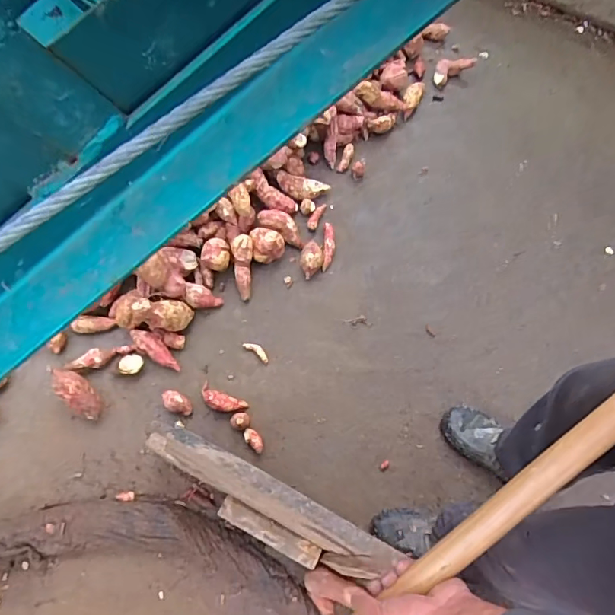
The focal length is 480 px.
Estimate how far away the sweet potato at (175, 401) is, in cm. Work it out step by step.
Edge pixels: (162, 403), (191, 403)
Physical size: about 7.4 cm
Size in the image = 191 - 162 = 29 px
Distance from the camera = focal length * physical size / size in the image = 480 * 7.4 / 29 = 122.5 cm
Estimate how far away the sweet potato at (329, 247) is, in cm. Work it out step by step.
Edge pixels: (328, 222), (326, 271)
Physical size: about 14.6 cm
Size in the image = sqrt((328 - 326)^2 + (271 - 222)^2) = 49 px
Distance from the camera = focal length * physical size / size in the image = 480 * 14.6 / 49 = 143.0 cm
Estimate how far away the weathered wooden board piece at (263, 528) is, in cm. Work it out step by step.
Edge pixels: (220, 506), (318, 561)
Physical size: about 24.6 cm
Size in the image = sqrt((318 - 220)^2 + (561 - 506)^2) = 112 px
Distance from the camera = focal length * physical size / size in the image = 480 * 24.6 / 112 = 105.4 cm
